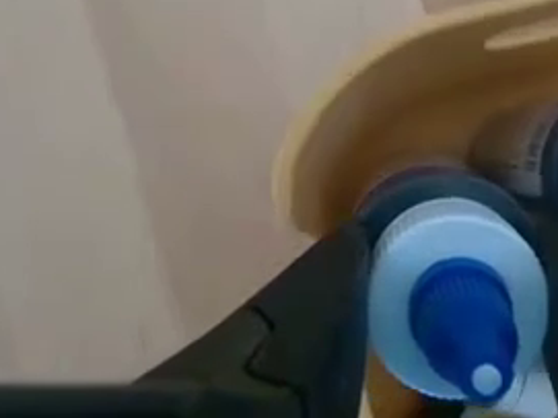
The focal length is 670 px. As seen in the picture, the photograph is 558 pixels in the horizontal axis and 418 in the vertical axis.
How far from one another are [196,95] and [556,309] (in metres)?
0.133

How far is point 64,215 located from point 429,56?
0.389 feet

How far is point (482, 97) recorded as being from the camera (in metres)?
0.181

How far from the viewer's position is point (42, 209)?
20.2 centimetres

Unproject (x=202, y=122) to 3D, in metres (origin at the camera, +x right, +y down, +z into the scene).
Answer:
(-0.021, -0.025, 0.197)

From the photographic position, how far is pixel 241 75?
0.195 meters

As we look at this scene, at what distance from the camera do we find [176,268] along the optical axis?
7.88 inches

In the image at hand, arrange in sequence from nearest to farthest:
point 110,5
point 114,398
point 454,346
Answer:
point 114,398
point 454,346
point 110,5

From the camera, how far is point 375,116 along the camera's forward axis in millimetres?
159

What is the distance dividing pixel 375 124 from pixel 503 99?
0.043m

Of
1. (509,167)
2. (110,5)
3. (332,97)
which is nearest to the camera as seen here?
(332,97)

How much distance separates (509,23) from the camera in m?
0.123

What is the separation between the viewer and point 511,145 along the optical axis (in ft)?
0.459

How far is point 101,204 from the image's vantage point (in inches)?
7.90

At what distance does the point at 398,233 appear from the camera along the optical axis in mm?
92

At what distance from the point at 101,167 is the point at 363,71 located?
106 mm

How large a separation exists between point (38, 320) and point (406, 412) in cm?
10.7

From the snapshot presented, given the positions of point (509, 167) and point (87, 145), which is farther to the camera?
point (87, 145)

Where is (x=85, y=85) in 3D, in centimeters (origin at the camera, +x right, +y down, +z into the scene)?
(-5.4, -3.6, 19.9)

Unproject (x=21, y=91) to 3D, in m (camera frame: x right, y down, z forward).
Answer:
(-0.072, -0.034, 0.200)

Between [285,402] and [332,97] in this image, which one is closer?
[285,402]
